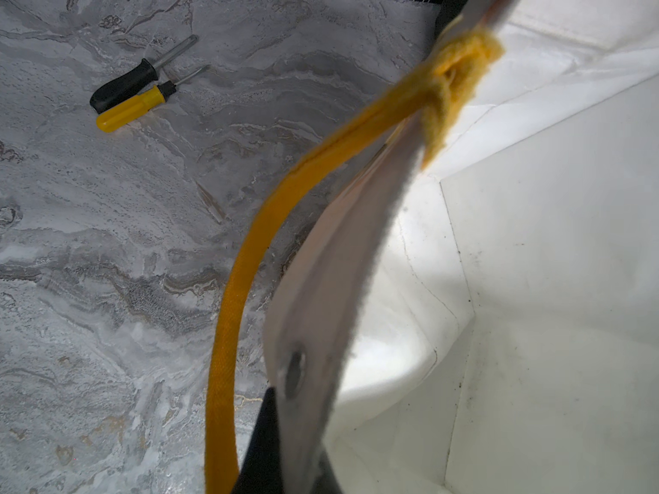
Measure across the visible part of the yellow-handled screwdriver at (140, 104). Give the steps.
Actual span ≈ 12.8 cm
Edges: (98, 126), (201, 73)
Span in the image = sqrt((201 - 98)^2 + (126 - 73)^2) = 116 px
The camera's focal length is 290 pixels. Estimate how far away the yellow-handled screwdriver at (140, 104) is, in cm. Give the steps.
Distance = focal length * actual span / span in the image = 290 * 12.8 / 116 = 32.0 cm
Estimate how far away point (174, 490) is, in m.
0.260
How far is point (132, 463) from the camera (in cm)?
25.9
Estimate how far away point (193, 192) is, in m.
0.314
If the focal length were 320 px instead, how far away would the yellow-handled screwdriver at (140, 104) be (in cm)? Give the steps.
Distance = focal length * actual span / span in the image = 320 * 12.8 / 116 = 35.3 cm
